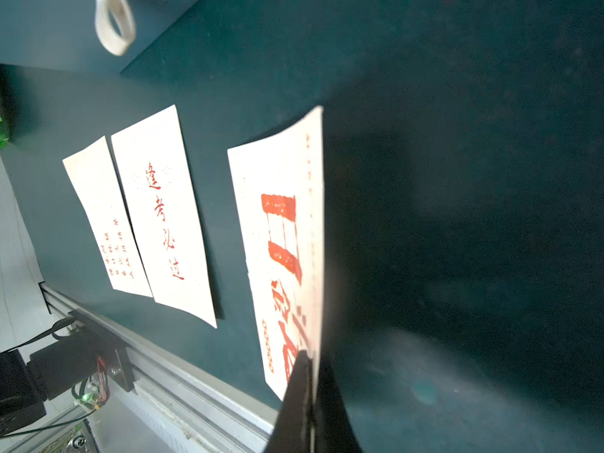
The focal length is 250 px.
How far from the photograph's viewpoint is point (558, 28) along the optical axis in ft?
0.215

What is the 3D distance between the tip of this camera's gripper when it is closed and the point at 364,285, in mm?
41

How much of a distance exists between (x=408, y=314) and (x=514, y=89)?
8.2 centimetres

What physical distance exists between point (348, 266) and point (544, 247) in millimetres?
68

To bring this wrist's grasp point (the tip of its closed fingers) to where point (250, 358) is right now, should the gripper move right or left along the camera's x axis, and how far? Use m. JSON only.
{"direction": "left", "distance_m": 0.037}

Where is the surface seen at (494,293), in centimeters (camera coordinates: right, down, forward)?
(6.8, 2.2, 8.9)

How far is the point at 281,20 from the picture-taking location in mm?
107

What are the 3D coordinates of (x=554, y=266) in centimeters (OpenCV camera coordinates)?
(7.9, 1.2, 7.9)

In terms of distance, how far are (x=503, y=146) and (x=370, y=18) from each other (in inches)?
2.39

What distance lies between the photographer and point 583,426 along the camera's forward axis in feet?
0.278

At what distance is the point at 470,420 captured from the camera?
0.104 metres

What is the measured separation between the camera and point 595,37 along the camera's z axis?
0.206ft

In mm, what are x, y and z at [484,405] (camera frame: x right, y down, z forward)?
(72, 66, 100)

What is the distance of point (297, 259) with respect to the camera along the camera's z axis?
0.101 m

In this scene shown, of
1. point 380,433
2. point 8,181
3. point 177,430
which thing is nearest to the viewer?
point 380,433

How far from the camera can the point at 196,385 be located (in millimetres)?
230

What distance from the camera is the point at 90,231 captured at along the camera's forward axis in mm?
300

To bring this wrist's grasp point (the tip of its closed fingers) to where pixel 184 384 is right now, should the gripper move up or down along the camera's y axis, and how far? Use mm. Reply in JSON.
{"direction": "down", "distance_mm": 93}

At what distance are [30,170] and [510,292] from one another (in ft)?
1.849

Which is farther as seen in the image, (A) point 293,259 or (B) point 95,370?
(B) point 95,370

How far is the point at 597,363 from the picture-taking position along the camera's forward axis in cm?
7.8

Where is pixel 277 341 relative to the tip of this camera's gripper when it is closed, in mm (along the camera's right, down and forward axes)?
(-16, 13, 52)

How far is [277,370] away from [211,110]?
0.485ft

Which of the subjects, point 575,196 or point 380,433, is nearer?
point 575,196

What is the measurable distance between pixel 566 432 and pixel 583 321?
4.0cm

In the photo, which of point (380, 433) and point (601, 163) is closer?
point (601, 163)

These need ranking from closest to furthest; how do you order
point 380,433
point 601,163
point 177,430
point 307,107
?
point 601,163, point 307,107, point 380,433, point 177,430
